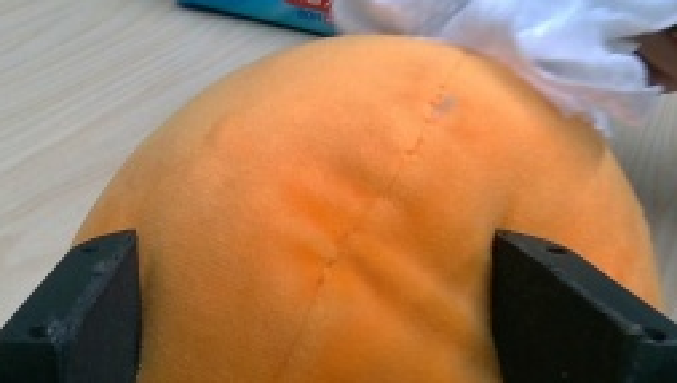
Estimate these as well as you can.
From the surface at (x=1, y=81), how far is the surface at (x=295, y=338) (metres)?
0.247 metres
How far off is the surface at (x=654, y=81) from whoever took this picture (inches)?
8.8 inches
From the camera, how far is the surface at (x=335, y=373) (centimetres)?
7.9 centimetres
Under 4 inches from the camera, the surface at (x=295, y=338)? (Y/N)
Y
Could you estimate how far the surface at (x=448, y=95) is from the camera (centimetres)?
9.8 centimetres
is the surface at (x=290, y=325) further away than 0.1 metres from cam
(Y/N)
N
